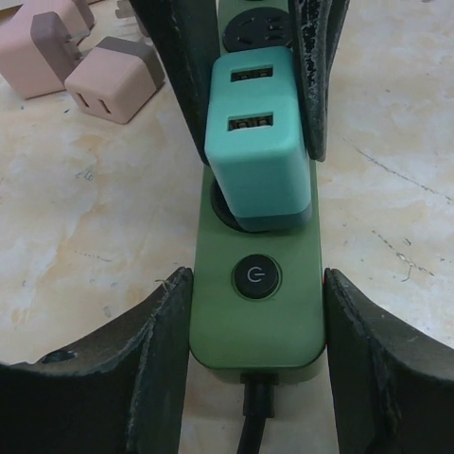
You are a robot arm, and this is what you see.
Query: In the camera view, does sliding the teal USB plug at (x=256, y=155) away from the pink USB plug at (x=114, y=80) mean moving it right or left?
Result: right
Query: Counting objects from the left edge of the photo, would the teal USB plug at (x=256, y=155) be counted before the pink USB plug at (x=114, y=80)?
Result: no
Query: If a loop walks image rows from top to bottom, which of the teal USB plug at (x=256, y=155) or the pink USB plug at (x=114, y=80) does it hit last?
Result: the teal USB plug
